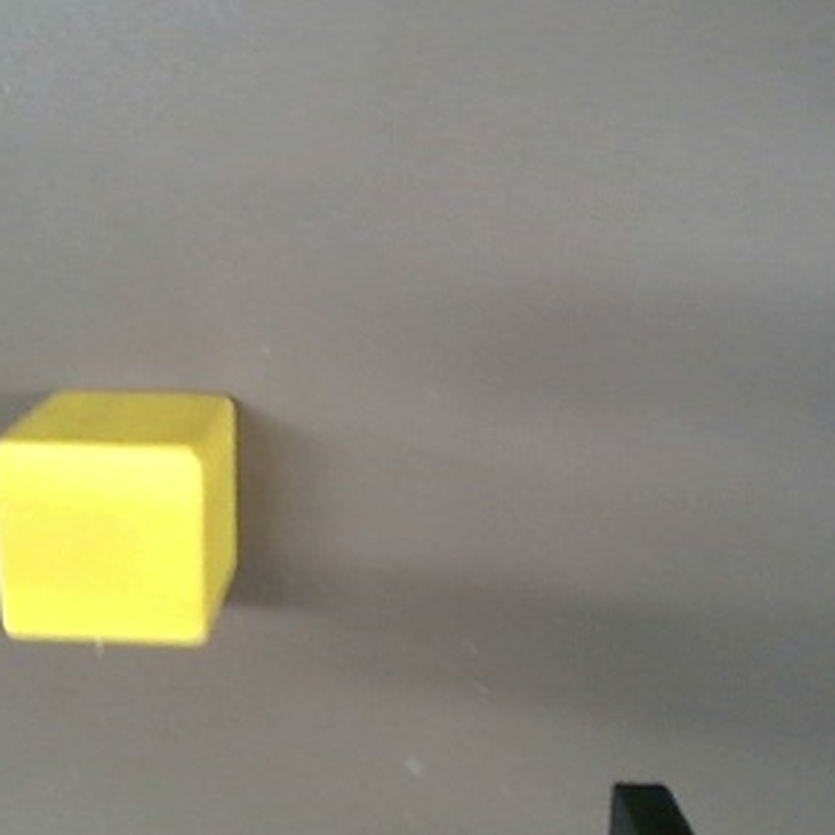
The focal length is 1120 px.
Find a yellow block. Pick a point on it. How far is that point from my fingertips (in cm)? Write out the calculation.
Where the fingertips would meet: at (291, 810), depth ~ 16.4 cm
Yellow block: at (111, 483), depth ~ 25.9 cm
Forward = object depth - fingertip depth = 25.9 - 16.4 = 9.5 cm
Right of the fingertips ~ -4.8 cm
Down from the fingertips ~ -4.1 cm
Distance = sqrt(forward**2 + right**2 + down**2) = sqrt(9.5**2 + (-4.8)**2 + (-4.1)**2) = 11.4 cm
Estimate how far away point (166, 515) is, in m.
0.261
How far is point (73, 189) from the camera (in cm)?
29.1
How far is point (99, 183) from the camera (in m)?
0.290
